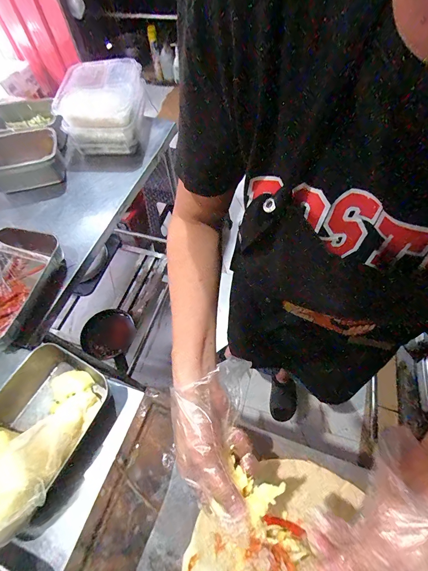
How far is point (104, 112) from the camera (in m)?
0.666
